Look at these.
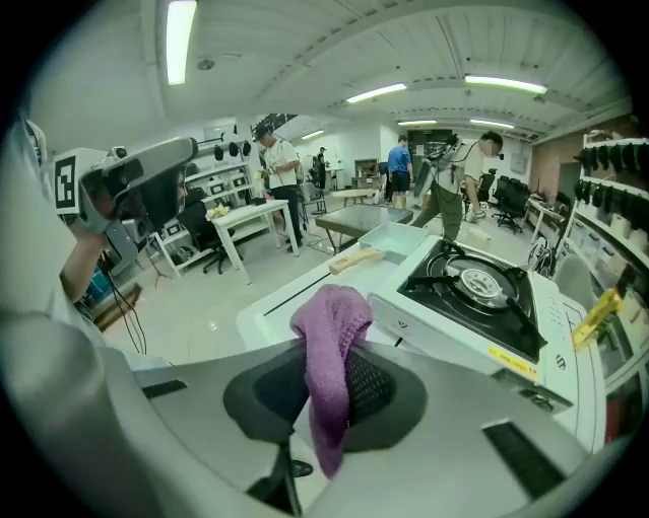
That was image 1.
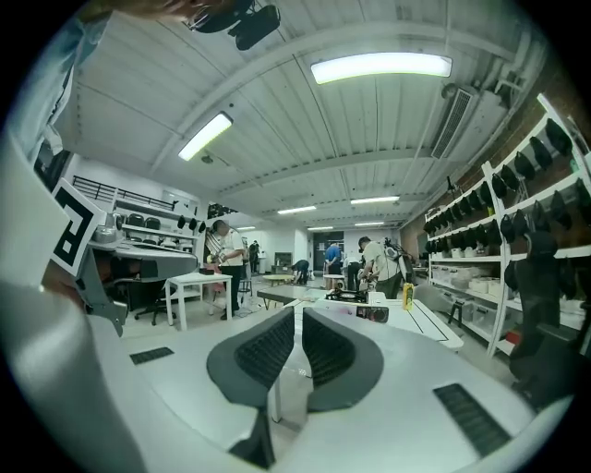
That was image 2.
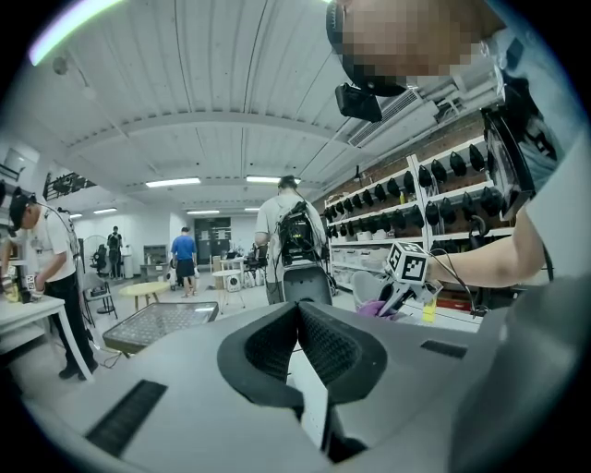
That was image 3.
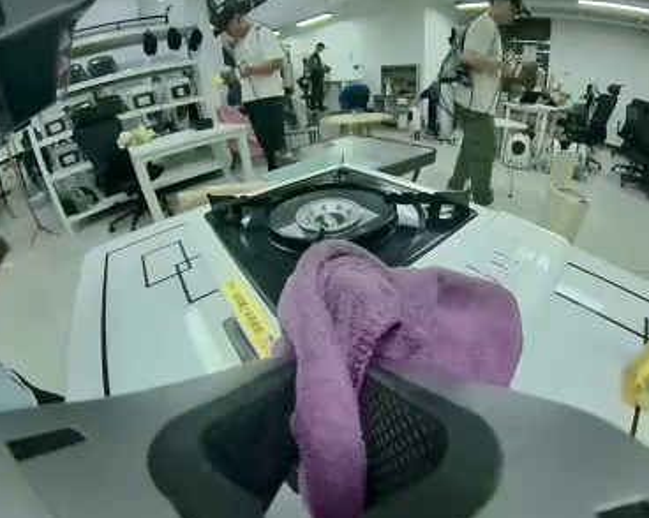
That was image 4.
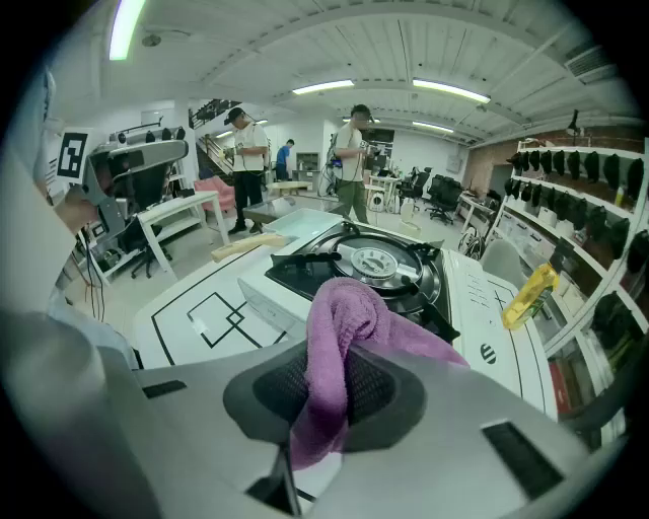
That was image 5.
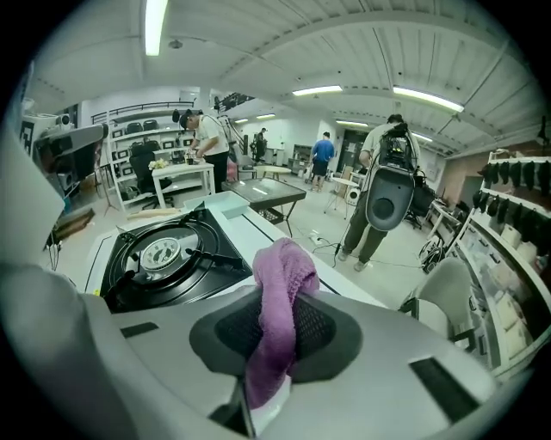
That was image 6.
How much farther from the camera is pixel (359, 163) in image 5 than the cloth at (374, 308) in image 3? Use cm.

131cm.

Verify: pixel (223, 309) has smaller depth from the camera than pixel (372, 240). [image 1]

No.

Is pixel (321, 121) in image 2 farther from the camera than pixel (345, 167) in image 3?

No.

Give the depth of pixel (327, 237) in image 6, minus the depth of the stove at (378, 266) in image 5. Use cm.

157cm.

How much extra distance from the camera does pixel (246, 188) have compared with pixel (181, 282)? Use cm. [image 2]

202cm.

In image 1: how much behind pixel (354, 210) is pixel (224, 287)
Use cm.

36cm.

